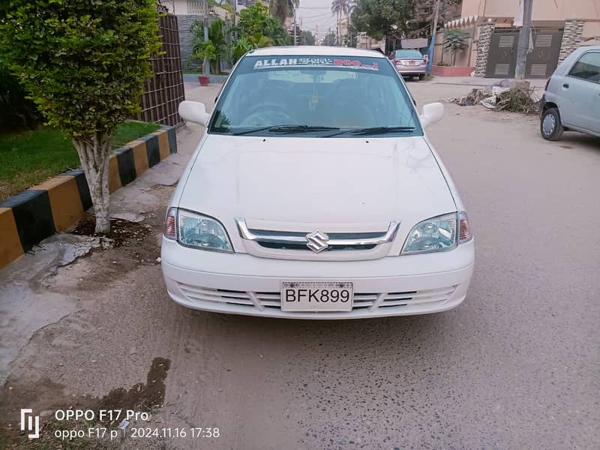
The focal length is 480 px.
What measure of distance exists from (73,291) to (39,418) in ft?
3.95

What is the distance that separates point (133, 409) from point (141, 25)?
9.02ft

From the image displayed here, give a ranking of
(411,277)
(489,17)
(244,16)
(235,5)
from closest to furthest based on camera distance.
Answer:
(411,277)
(244,16)
(489,17)
(235,5)

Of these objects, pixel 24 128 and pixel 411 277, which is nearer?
pixel 411 277

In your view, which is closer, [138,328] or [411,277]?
[411,277]

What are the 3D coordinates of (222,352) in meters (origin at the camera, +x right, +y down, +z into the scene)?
(-0.45, 0.74, 2.78)

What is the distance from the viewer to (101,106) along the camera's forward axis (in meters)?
3.62

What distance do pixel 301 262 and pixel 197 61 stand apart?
25.2 meters

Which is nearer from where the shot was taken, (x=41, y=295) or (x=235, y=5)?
(x=41, y=295)

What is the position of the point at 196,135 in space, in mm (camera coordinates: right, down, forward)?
(-1986, -1726, 9250)

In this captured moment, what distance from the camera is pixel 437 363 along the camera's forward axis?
273 cm

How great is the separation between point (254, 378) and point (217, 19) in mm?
24637

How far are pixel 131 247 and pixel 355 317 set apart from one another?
230 cm

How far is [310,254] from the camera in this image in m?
2.45

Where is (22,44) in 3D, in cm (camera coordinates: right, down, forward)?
(-188, -123, 327)

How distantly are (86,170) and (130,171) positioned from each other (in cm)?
173

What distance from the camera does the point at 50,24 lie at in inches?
125

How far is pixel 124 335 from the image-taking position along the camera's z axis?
2.90 metres

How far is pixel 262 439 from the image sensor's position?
2.19 metres

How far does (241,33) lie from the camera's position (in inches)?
914

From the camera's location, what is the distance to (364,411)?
2.37 m

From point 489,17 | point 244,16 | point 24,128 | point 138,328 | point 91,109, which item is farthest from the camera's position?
point 489,17

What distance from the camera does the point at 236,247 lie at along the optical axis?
98.3 inches
